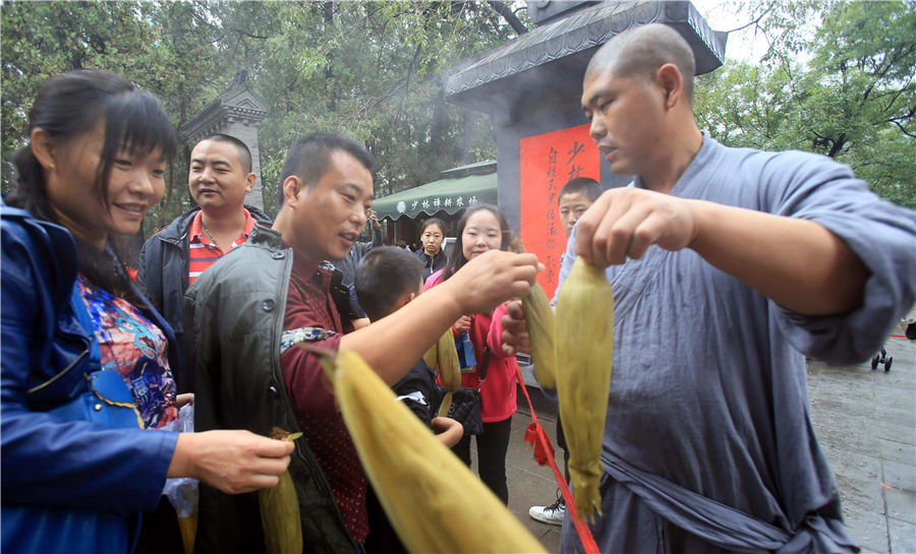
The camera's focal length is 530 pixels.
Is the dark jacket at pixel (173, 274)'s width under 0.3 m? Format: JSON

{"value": false}

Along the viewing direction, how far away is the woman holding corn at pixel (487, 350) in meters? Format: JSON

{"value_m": 2.02}

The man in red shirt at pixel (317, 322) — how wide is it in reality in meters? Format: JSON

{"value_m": 0.44}

